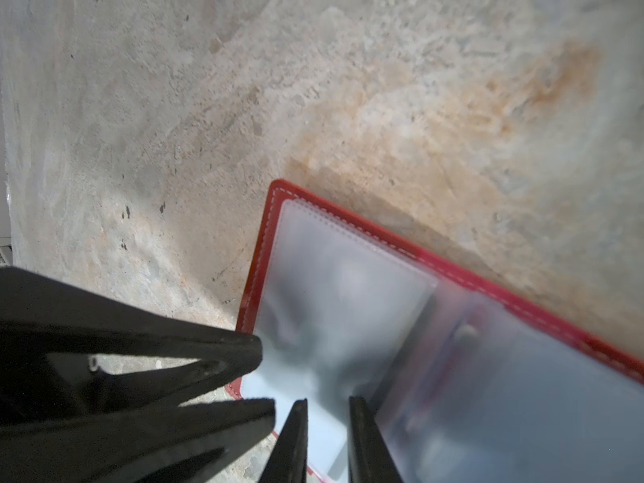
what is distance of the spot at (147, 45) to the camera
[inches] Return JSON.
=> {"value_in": 7}
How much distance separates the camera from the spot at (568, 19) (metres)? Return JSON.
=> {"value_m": 0.07}
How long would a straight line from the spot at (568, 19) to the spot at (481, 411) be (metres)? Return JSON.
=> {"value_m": 0.10}
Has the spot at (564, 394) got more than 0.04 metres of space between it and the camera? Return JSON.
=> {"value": true}
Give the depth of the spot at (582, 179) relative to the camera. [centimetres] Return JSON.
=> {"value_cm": 6}
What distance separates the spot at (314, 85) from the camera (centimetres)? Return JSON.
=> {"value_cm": 10}
